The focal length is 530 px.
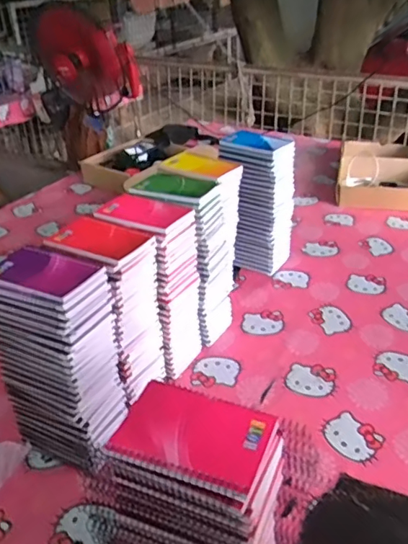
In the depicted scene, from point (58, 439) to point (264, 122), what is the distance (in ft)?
5.66

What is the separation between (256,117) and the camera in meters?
2.19

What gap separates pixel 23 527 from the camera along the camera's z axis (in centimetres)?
70.2

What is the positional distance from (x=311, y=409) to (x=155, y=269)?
0.34m

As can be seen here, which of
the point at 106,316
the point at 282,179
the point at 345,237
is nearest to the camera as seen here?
the point at 106,316

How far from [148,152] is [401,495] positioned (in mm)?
1280

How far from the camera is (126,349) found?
0.77 metres

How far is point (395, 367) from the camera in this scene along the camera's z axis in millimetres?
920

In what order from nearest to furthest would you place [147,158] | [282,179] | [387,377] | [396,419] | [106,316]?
[106,316] → [396,419] → [387,377] → [282,179] → [147,158]

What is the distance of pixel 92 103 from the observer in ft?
8.07

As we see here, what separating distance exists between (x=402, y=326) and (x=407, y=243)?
14.16 inches

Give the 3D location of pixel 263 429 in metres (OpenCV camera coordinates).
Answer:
(0.053, 0.138, 0.471)

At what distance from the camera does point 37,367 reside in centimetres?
69.1

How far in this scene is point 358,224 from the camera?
138.9 centimetres

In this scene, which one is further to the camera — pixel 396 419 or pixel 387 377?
pixel 387 377

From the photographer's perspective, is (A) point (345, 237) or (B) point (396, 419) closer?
(B) point (396, 419)

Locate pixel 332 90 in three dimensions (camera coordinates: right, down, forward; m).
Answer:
(0.490, -0.692, 1.949)

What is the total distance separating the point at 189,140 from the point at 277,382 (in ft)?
4.25

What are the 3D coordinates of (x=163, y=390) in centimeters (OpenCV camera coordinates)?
(-3.9, 11.4, 51.7)

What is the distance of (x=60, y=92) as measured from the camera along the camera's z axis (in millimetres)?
2543

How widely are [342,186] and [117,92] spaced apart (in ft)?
4.29

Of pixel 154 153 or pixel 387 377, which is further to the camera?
pixel 154 153

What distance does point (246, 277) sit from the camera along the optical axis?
118.2 cm
